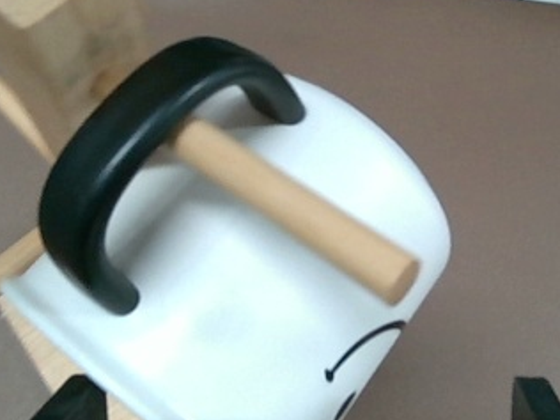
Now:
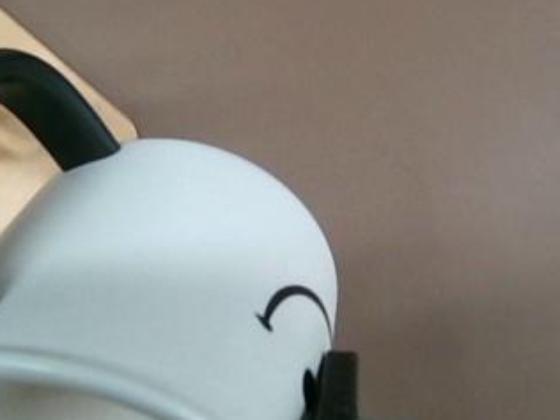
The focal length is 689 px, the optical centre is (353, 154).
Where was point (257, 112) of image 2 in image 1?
[465, 322]
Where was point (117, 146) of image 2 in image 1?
moved
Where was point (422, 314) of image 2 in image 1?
out of view
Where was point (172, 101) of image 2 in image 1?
hidden
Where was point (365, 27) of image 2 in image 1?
out of view
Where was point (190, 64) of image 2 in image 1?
hidden
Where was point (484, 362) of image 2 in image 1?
out of view
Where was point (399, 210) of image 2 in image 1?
out of view
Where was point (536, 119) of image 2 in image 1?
out of view
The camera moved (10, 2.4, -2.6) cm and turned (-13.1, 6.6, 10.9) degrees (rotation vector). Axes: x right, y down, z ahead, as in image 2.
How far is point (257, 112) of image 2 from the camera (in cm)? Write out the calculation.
Match in image 1: (465, 322)
Lens distortion: small
Without the rotation = (465, 322) rotated by (13.1, -6.6, -10.9) degrees = (397, 145)
Parallax in x = 397 − 257 = 140 px
Pixels from centre = 397 − 353 = 44 px
Depth = (focal length × move right − pixels from centre × move ahead) ÷ parallax = (689 × 10 − 44 × (-2.6)) ÷ 140 = (6890 − (-114.4)) ÷ 140 = 7004.4 ÷ 140 = 50.0 cm
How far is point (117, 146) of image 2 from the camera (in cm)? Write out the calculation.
Match in image 1: it moved, so can't triangulate
Estimated depth ≈ 16.1 cm
